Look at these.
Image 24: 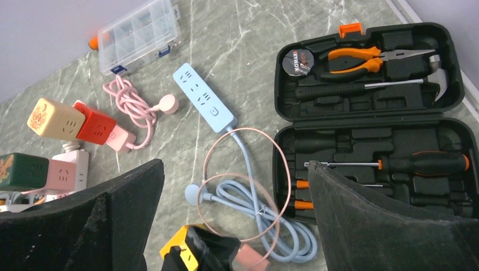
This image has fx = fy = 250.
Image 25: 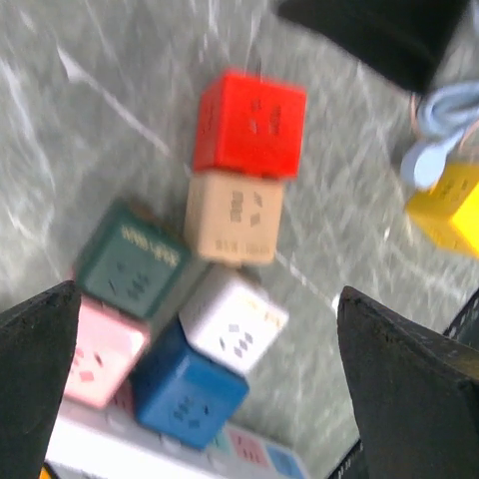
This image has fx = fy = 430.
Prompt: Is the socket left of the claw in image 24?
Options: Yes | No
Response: Yes

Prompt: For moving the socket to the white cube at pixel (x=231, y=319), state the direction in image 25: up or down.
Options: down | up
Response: down

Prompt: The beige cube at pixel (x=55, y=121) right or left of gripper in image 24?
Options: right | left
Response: left

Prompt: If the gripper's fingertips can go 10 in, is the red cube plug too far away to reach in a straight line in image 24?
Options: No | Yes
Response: Yes

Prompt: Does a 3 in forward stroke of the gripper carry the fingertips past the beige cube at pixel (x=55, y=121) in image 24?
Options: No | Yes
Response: No

